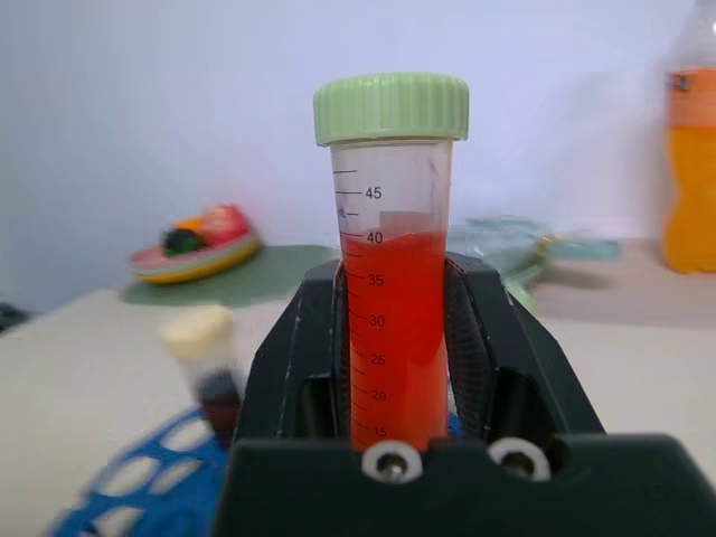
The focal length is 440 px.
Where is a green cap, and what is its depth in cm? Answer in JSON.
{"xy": [392, 105], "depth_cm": 7.7}
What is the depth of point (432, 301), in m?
0.096
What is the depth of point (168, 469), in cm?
23.3
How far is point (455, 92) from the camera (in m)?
0.082
